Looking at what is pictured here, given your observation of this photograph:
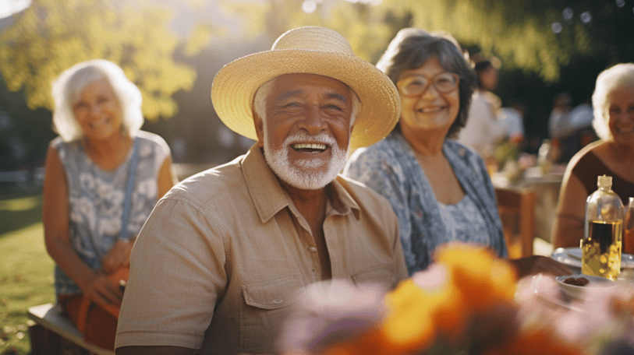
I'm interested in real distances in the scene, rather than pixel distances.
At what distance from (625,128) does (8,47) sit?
8.42 meters

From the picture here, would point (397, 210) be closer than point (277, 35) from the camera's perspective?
Yes

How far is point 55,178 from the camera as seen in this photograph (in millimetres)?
2923

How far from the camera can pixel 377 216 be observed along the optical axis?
2.15 metres

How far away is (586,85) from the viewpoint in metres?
19.3

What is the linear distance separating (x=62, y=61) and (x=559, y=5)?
414 inches

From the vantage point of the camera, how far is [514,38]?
11.2 m

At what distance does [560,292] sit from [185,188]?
1384 mm

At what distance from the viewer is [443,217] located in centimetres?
278

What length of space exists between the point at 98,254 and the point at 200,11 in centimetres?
702

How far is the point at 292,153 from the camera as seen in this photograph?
1.95 meters

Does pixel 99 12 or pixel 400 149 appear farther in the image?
pixel 99 12

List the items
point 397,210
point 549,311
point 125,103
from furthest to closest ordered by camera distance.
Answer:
1. point 125,103
2. point 397,210
3. point 549,311

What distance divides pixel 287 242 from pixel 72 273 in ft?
5.46

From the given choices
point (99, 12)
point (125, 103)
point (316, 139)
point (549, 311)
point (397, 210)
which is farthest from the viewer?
point (99, 12)

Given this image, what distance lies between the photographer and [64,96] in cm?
311

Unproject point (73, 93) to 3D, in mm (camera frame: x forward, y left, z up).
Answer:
(3075, 1703, 592)

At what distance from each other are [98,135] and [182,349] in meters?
2.14

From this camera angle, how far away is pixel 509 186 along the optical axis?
5.56m

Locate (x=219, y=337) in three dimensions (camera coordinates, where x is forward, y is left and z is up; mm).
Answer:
(1634, 361, -592)

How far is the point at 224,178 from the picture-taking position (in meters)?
1.80

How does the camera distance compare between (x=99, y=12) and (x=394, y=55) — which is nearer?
(x=394, y=55)

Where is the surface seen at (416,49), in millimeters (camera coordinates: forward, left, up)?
(2852, -630, 818)
